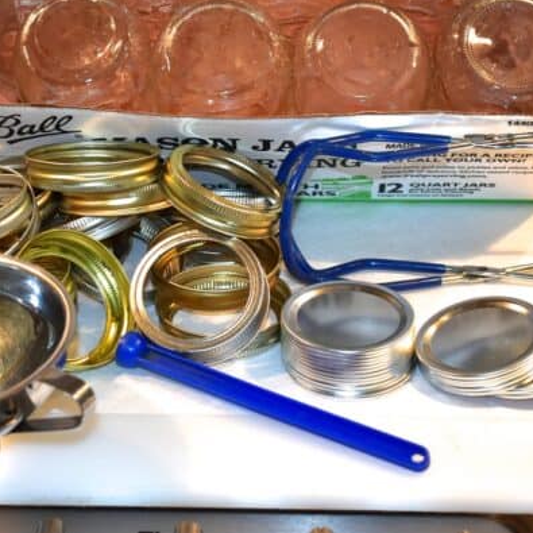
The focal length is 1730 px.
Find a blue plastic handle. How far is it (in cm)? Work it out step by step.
Position in the image: (269, 404)
Endpoints: (118, 347), (428, 463)
Size in pixels = √((428 - 118)² + (463 - 347)²) = 331 px
Real size ≈ 16.2 cm
Distance = focal length · real size / size in pixels = 1730 · 16.2 / 331 = 84.7 cm
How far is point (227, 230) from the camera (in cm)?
90.6
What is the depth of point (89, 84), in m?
0.975
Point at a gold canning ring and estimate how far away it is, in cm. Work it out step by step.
Position in the image: (99, 278)
Endpoints: (58, 228), (116, 350)
Size in pixels = √((116 - 58)² + (350 - 228)²) = 135 px
Real size ≈ 7.0 cm
Distance = focal length · real size / size in pixels = 1730 · 7.0 / 135 = 89.7 cm
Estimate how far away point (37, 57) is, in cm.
98.0
